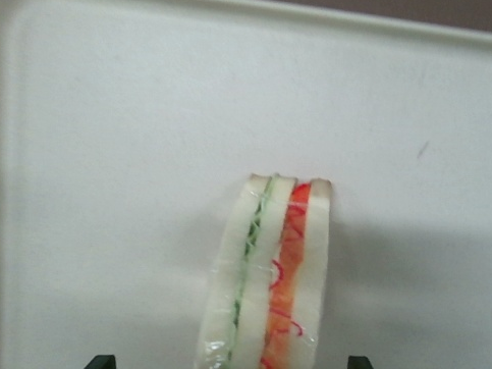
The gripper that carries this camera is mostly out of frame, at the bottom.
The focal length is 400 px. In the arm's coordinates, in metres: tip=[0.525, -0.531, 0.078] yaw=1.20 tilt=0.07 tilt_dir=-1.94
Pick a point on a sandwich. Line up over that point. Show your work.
Sandwich: pixel (260, 337)
Spot straight below the gripper: (235, 362)
Offset right in the picture ≈ 0.010 m
Offset up in the picture ≈ 0.009 m
Picture right, in the arm's axes = (cos(yaw), sin(yaw)) = (cos(1.20), sin(1.20)) = (0.362, 0.932)
Picture up, in the arm's axes = (-sin(yaw), cos(yaw)) = (-0.932, 0.362)
Move = offset right * picture right + offset up * picture up = 0.010 * (0.362, 0.932) + 0.009 * (-0.932, 0.362) = (-0.005, 0.013) m
Goal = tip + move = (0.525, -0.531) + (-0.005, 0.013) = (0.520, -0.518) m
Length of the move = sqrt((-0.005)^2 + 0.013^2) = 0.014 m
Already lined up (within 0.02 m)? 0.014 < 0.02, so yes
